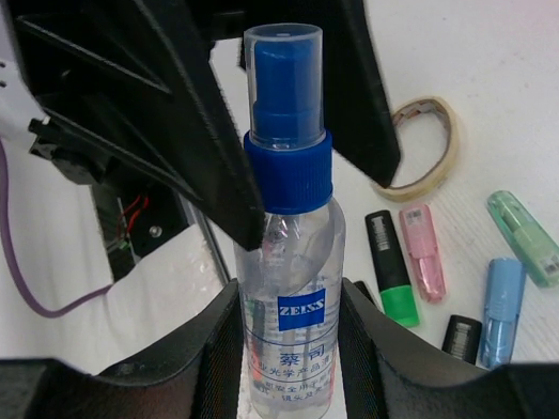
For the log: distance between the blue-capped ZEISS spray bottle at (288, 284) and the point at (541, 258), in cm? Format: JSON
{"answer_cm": 27.4}
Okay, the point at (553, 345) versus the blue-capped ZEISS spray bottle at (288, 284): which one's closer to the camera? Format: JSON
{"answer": "blue-capped ZEISS spray bottle at (288, 284)"}
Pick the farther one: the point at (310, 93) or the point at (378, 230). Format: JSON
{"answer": "point at (378, 230)"}
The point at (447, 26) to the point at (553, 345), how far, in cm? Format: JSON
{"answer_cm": 32.1}
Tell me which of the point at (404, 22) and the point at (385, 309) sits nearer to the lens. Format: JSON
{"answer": "point at (385, 309)"}
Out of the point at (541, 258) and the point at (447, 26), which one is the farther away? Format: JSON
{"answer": "point at (447, 26)"}
